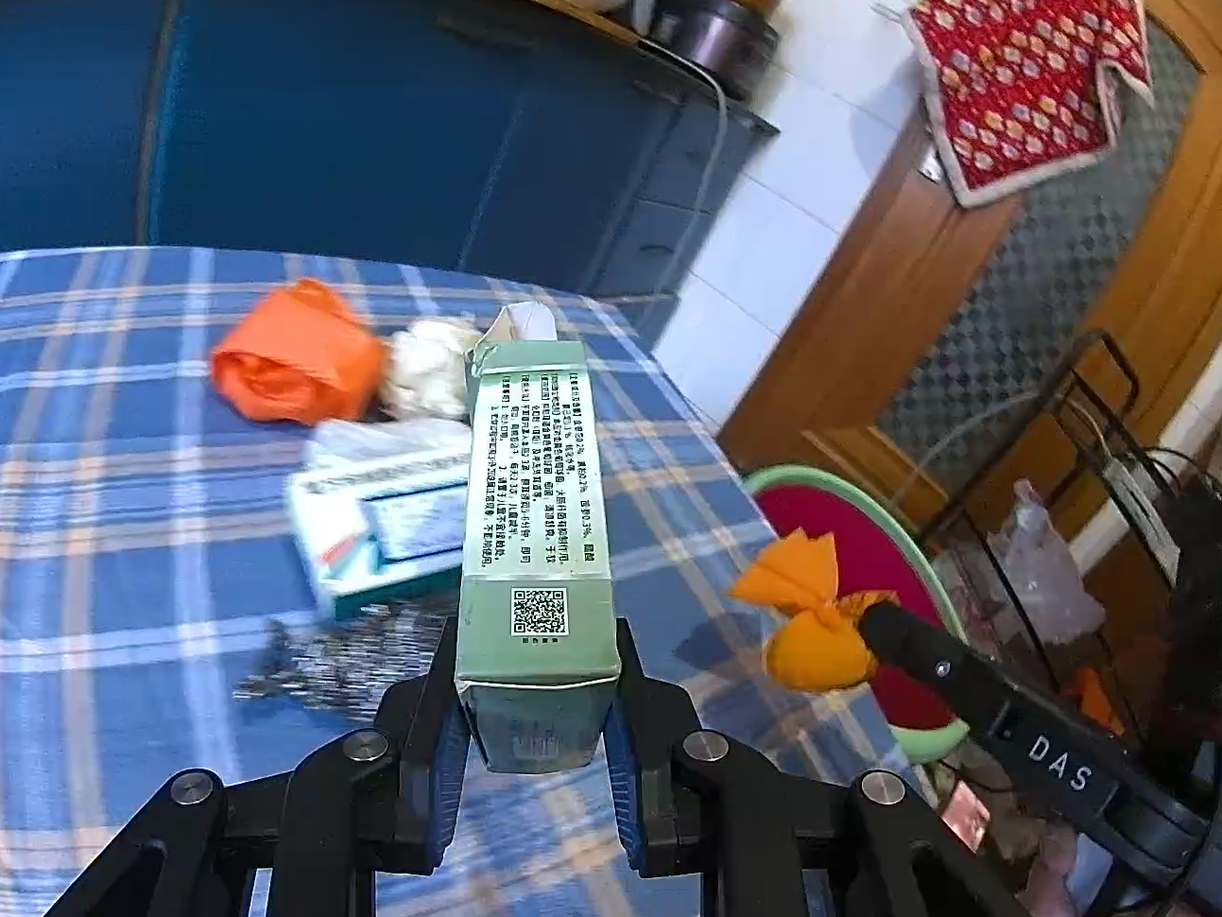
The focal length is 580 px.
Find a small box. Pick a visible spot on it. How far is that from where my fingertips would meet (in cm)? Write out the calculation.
Where the fingertips would meet: at (540, 634), depth ≈ 13.1 cm
Small box: at (536, 645), depth ≈ 8.7 cm
Ahead = object depth - fingertip depth = 8.7 - 13.1 = -4.4 cm
Right of the fingertips ≈ -0.1 cm
Down from the fingertips ≈ -1.0 cm
Distance = √(ahead² + right² + down²) = √((-4.4)² + (-0.1)² + (-1.0)²) = 4.5 cm
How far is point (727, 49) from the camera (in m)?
0.878
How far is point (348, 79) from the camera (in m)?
0.480
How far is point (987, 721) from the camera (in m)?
0.110
